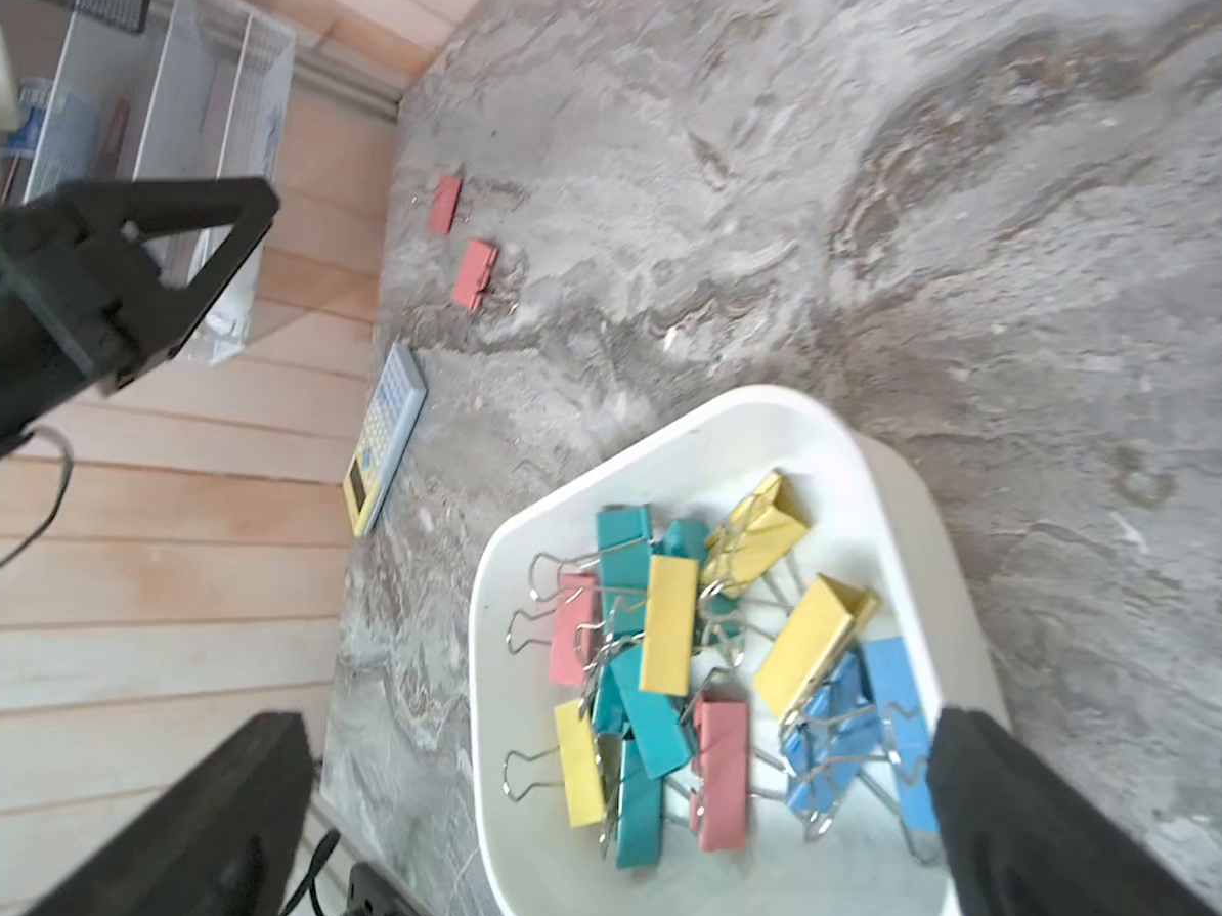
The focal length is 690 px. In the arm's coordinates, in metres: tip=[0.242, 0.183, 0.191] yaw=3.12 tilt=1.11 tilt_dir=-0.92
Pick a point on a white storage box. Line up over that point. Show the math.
White storage box: at (776, 908)
Where the gripper would land: (1113, 671)
Offset right in the picture ≈ -0.128 m
Offset up in the picture ≈ -0.089 m
Picture right, in the arm's axes = (cos(yaw), sin(yaw)) = (cos(3.12), sin(3.12)) = (-1.000, 0.022)
Picture up, in the arm's axes = (-sin(yaw), cos(yaw)) = (-0.022, -1.000)
Move = offset right × picture right + offset up × picture up = -0.128 × (-1.000, 0.022) + (-0.089) × (-0.022, -1.000) = (0.130, 0.086) m
New position = tip + move = (0.242, 0.183) + (0.130, 0.086) = (0.372, 0.269) m
Length of the move = √(0.130² + 0.086²) = 0.156 m
Lined up before moving (within 0.02 m)? 0.156 ≥ 0.02, so no
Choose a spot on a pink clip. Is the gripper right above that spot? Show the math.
Pink clip: at (721, 720)
Where the gripper would land: (1113, 671)
Offset right in the picture ≈ -0.141 m
Offset up in the picture ≈ -0.027 m
Picture right, in the arm's axes = (cos(yaw), sin(yaw)) = (cos(3.12), sin(3.12)) = (-1.000, 0.022)
Picture up, in the arm's axes = (-sin(yaw), cos(yaw)) = (-0.022, -1.000)
Move = offset right × picture right + offset up × picture up = -0.141 × (-1.000, 0.022) + (-0.027) × (-0.022, -1.000) = (0.142, 0.024) m
New position = tip + move = (0.242, 0.183) + (0.142, 0.024) = (0.384, 0.207) m
Length of the move = √(0.142² + 0.024²) = 0.144 m
Lined up (within 0.02 m)? 0.144 ≥ 0.02, so no
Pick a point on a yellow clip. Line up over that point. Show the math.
Yellow clip: at (830, 613)
Where the gripper would land: (1113, 671)
Offset right in the picture ≈ -0.078 m
Offset up in the picture ≈ 0.013 m
Picture right, in the arm's axes = (cos(yaw), sin(yaw)) = (cos(3.12), sin(3.12)) = (-1.000, 0.022)
Picture up, in the arm's axes = (-sin(yaw), cos(yaw)) = (-0.022, -1.000)
Move = offset right × picture right + offset up × picture up = -0.078 × (-1.000, 0.022) + 0.013 × (-0.022, -1.000) = (0.078, -0.015) m
New position = tip + move = (0.242, 0.183) + (0.078, -0.015) = (0.320, 0.168) m
Length of the move = √(0.078² + (-0.015)²) = 0.079 m
Lined up before moving (within 0.02 m)? 0.079 ≥ 0.02, so no
